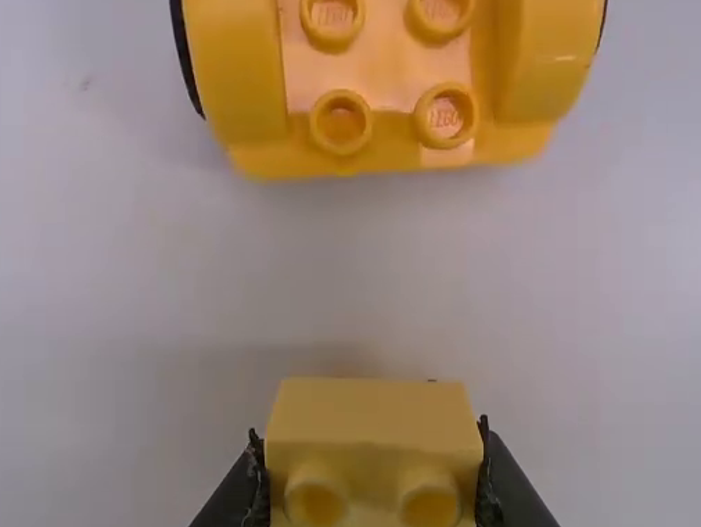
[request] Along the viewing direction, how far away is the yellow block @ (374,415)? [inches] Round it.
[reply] About 3 in.
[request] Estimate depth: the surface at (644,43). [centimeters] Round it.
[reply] About 10 cm.
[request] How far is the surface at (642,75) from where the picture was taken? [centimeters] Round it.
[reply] About 10 cm.
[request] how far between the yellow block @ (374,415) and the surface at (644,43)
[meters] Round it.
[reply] About 0.09 m.
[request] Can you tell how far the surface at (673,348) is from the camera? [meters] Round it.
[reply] About 0.11 m.
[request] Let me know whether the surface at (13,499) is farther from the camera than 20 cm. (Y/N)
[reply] N.
